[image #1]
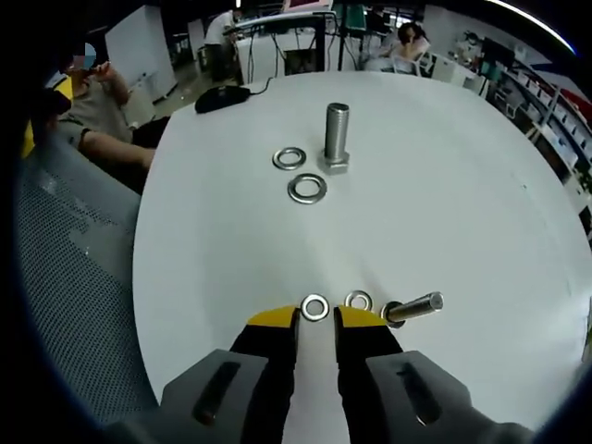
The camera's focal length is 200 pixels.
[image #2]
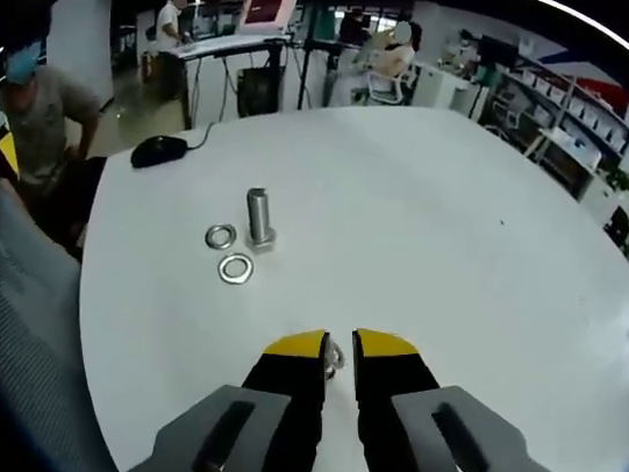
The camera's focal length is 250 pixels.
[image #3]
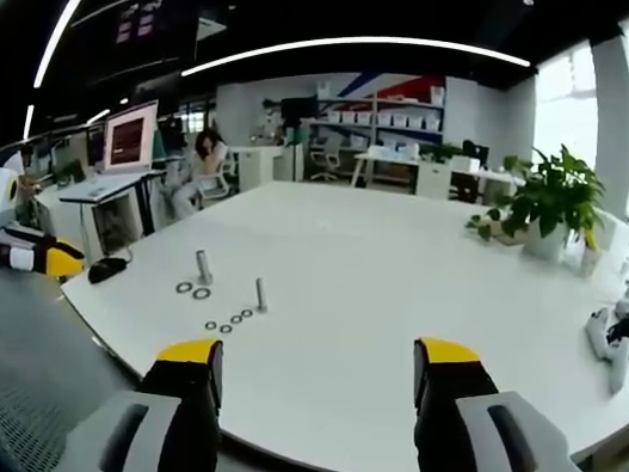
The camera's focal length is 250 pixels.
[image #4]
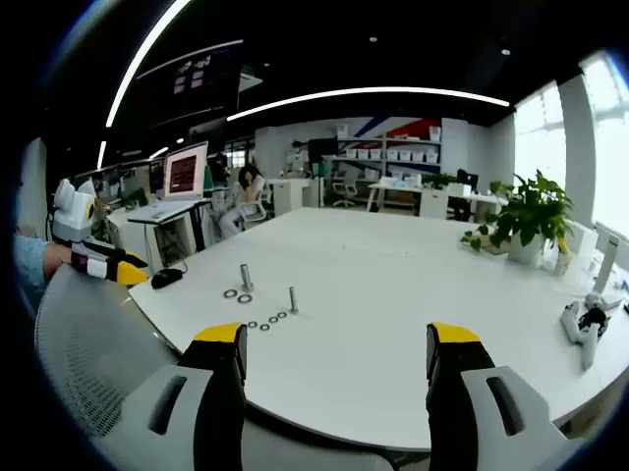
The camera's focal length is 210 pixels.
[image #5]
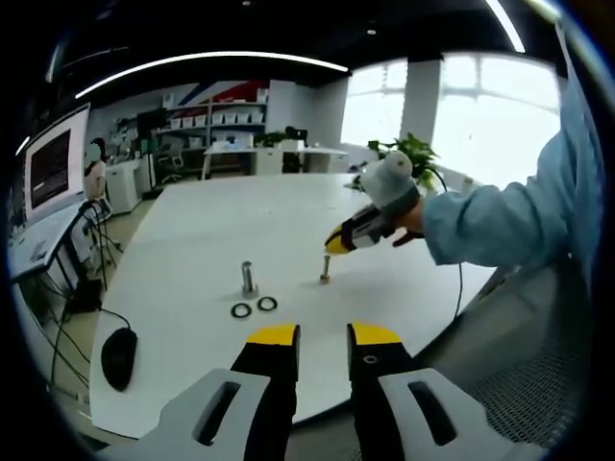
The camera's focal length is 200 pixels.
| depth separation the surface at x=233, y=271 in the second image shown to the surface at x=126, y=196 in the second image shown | 57 millimetres |
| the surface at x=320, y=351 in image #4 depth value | 304 millimetres |
